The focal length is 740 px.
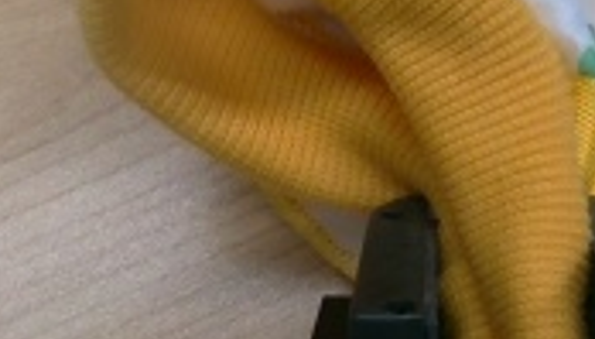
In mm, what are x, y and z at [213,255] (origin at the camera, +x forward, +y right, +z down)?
(116, -12, 13)

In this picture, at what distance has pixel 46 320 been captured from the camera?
0.373 feet

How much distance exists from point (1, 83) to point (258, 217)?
46 millimetres

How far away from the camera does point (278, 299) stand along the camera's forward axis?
113mm

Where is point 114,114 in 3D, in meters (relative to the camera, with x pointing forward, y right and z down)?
(0.125, -0.028, -0.008)

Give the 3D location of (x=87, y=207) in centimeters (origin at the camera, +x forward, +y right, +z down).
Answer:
(12.0, -3.1, 0.6)

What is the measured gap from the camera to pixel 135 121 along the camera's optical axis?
12.5 cm

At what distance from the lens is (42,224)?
0.12 m

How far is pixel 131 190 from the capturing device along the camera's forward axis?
0.12 m

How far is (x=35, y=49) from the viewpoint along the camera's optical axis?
0.427 feet

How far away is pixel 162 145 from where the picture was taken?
0.403 feet

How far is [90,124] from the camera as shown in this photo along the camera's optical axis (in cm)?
12.5

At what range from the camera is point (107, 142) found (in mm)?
124
